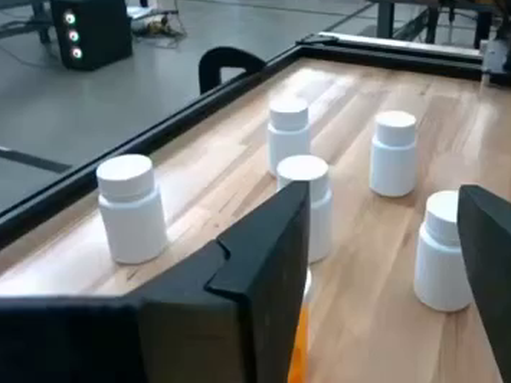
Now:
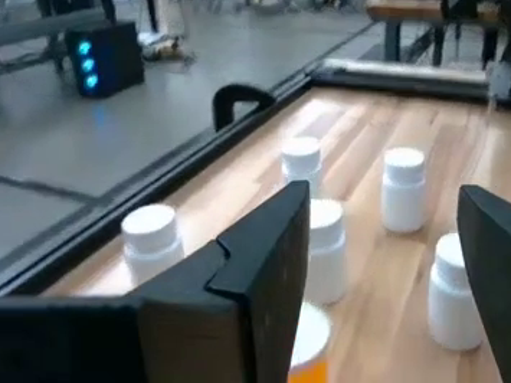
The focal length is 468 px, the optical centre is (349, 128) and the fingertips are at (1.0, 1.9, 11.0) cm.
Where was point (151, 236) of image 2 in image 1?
[127, 184]
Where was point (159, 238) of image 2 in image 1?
[135, 187]
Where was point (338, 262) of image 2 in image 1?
[324, 220]
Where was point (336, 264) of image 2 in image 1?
[321, 221]
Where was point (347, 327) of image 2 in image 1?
[330, 286]
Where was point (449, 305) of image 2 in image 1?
[437, 265]
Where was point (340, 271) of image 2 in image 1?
[325, 229]
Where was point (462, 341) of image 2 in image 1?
[448, 302]
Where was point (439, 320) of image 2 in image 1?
[425, 280]
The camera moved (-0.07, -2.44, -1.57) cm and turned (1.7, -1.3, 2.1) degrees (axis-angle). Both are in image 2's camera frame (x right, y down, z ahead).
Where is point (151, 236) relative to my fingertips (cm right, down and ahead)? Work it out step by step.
Same point in image 1: (127, 184)
Lens distortion: small
Without the rotation = (127, 184) rotated by (-1.7, 1.3, -2.1) degrees = (141, 205)
Parallax in y = 205 - 236 = -31 px
Pixels from centre = 205 - 128 = 77 px
Depth = (focal length * move down - pixels from centre * move ahead) / parallax = (468 * (-2.44) - 77 * (-1.57)) / (-31) = (-1141.92 - (-120.89)) / (-31) = -1021.03 / (-31) = 32.9 cm
Right of the camera = (x - centre x) * depth / focal length = (151 - 349) * 32.9 / 468 = -13.9 cm
Down from the camera = (y - centre y) * depth / focal length = (236 - 128) * 32.9 / 468 = 7.6 cm
From the fingertips = (right, down, depth) - fingertips = (-13.9, 7.6, 32.9) - (1.0, 1.9, 11.0) = (-14.9, 5.7, 21.9) cm
Between the fingers? no
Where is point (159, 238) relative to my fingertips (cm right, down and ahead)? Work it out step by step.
Same point in image 1: (135, 187)
Lens distortion: small
Without the rotation = (135, 187) rotated by (-1.7, 1.3, -2.1) degrees = (149, 208)
Parallax in y = 208 - 238 = -30 px
Pixels from centre = 208 - 128 = 80 px
Depth = (focal length * move down - pixels from centre * move ahead) / parallax = (468 * (-2.44) - 80 * (-1.57)) / (-30) = (-1141.92 - (-125.6)) / (-30) = -1016.32 / (-30) = 33.9 cm
Right of the camera = (x - centre x) * depth / focal length = (159 - 349) * 33.9 / 468 = -13.8 cm
Down from the camera = (y - centre y) * depth / focal length = (238 - 128) * 33.9 / 468 = 8.0 cm
From the fingertips = (right, down, depth) - fingertips = (-13.8, 8.0, 33.9) - (1.0, 1.9, 11.0) = (-14.8, 6.1, 22.9) cm
Between the fingers? no
